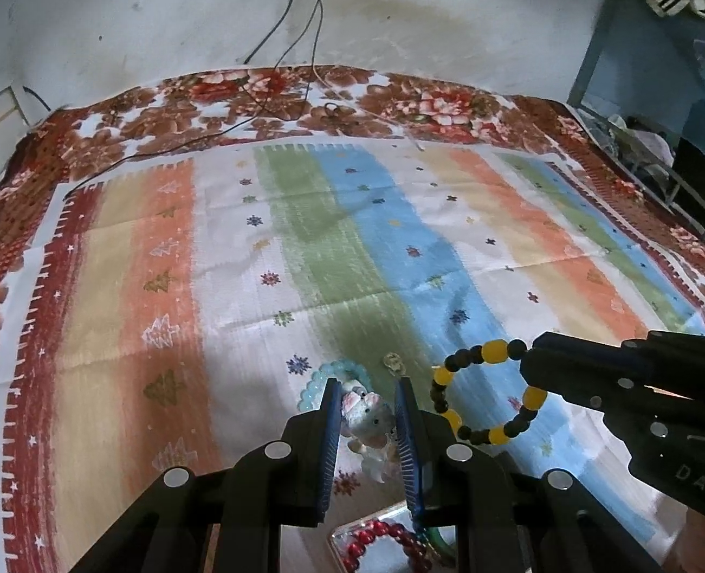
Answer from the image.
i need the depth for the pale beads at (309, 392)
Report lengths in cm. Just the number.
28.7
I'd like the distance from the camera to the spot at (265, 569). Report lengths in cm. Just the number.
4.1
How far is the spot at (632, 407) from me, looking through this camera (cm)? Just the number.
7.8
Measure the straight-line distance from the spot at (265, 569) to the pale beads at (309, 392). Report lengths in cm. Just the number.
25.2
How far back from the lens is the spot at (237, 248) (cm)? Just the number.
40.6
Checking: how far is the spot at (129, 207) from my camera right now (cm)? Just the number.
43.7
